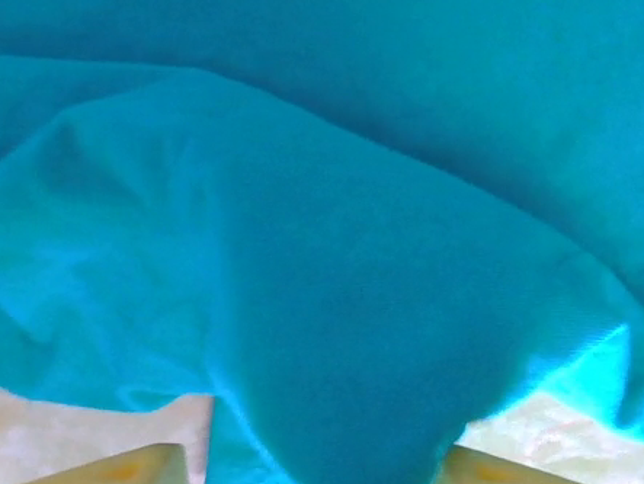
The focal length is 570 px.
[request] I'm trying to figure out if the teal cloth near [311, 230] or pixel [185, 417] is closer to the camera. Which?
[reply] The teal cloth near [311, 230].
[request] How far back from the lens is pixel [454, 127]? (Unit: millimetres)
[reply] Approx. 138 mm.
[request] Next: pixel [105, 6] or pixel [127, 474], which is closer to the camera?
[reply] Pixel [127, 474].
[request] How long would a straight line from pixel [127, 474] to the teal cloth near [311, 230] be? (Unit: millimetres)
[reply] Approx. 63 mm.
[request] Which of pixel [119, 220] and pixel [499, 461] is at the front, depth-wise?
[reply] Pixel [499, 461].
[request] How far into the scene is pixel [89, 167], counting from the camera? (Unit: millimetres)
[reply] Approx. 139 mm.
